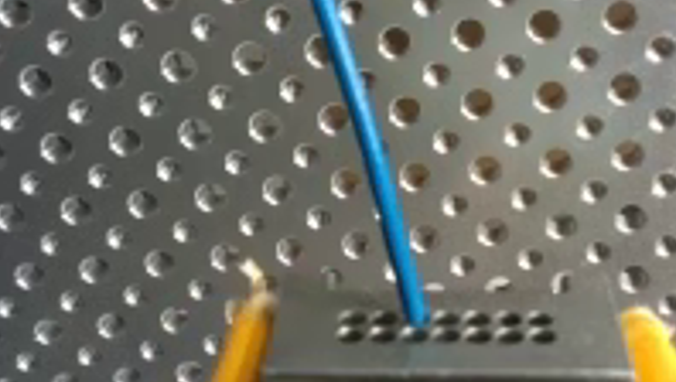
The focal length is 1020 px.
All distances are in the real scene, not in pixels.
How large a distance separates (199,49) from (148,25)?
1.5 centimetres

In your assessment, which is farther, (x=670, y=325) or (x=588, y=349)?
(x=670, y=325)

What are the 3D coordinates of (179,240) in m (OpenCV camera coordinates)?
(-0.047, 0.015, 0.310)

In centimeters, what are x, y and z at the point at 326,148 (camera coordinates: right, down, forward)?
(-0.3, -1.2, 29.1)

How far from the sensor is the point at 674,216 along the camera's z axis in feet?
0.940

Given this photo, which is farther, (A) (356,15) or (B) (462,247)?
(B) (462,247)

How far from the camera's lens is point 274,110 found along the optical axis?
288mm

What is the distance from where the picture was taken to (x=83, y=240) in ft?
1.030

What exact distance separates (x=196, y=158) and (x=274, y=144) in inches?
0.91

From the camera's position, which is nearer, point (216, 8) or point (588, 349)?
point (588, 349)

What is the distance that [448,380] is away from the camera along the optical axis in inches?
4.56

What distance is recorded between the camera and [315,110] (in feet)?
0.941

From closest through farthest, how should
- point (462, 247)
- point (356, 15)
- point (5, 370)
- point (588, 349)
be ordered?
point (588, 349), point (356, 15), point (462, 247), point (5, 370)

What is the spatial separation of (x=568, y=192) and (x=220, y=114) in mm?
101

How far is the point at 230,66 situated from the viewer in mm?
284

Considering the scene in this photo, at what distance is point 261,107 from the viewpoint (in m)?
0.288

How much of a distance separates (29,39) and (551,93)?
0.143 metres

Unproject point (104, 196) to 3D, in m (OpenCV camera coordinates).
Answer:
(-0.067, 0.001, 0.306)

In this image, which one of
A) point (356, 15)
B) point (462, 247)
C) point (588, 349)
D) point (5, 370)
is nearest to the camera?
point (588, 349)

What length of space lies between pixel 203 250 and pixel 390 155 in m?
0.065

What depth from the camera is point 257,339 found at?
127mm

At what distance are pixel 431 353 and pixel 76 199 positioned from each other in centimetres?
21.3

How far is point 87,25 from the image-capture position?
0.932 feet
